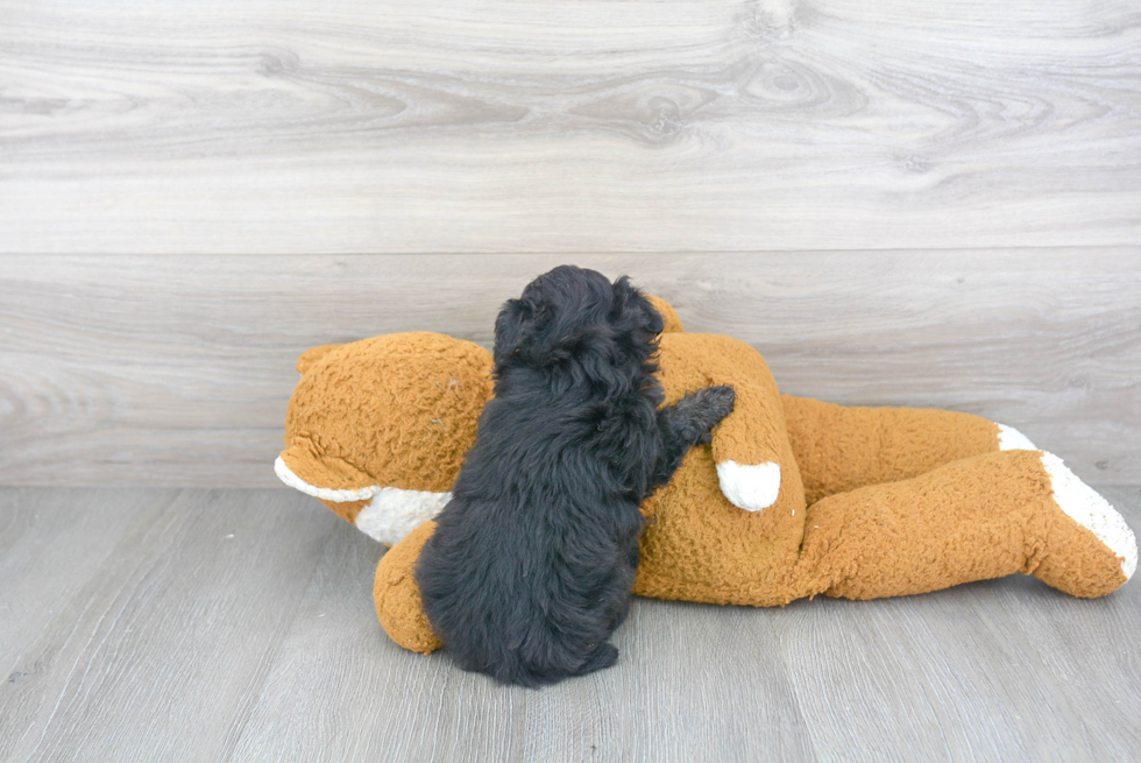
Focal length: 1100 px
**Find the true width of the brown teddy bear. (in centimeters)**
about 17.6 cm

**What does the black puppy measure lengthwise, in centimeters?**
about 25.3 cm

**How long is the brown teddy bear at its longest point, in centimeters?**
about 58.0 cm

